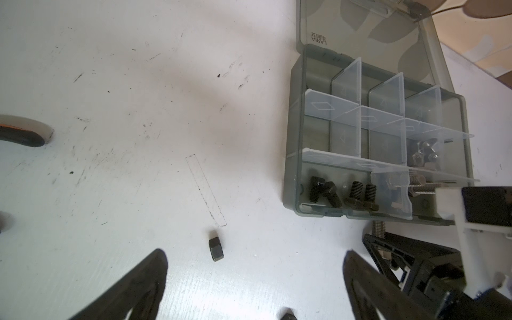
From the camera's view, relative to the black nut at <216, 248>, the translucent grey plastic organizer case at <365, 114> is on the right.
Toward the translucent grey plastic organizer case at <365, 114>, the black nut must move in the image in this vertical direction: up.
